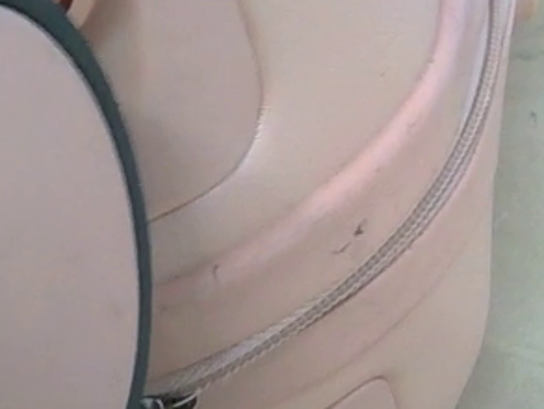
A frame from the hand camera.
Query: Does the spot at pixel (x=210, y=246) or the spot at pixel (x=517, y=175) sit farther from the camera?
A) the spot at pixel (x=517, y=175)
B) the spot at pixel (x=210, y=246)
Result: A) the spot at pixel (x=517, y=175)
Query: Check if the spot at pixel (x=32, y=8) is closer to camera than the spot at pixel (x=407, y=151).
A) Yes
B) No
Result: A) Yes
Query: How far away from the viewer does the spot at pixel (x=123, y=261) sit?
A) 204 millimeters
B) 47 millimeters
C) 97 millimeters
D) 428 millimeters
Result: C) 97 millimeters
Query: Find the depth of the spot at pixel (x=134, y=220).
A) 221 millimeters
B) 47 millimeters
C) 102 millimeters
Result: C) 102 millimeters
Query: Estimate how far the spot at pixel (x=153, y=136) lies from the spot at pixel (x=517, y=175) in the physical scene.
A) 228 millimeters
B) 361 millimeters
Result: A) 228 millimeters
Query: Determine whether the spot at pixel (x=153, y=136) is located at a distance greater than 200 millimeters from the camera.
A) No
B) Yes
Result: A) No
